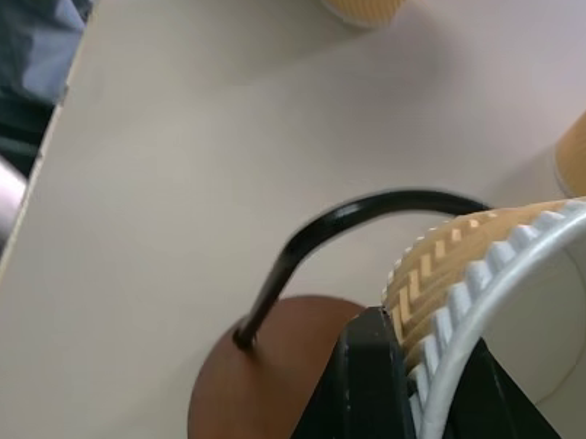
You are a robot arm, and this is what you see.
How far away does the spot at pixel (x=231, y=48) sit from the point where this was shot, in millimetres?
approximately 314 millimetres
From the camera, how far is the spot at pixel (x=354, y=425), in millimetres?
approximately 60 millimetres
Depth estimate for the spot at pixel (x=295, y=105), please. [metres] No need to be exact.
approximately 0.31 metres
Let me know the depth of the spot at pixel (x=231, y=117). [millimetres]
approximately 297 millimetres
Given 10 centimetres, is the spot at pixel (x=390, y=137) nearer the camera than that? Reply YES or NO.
NO
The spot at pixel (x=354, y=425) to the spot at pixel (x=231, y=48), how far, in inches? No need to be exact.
approximately 11 inches
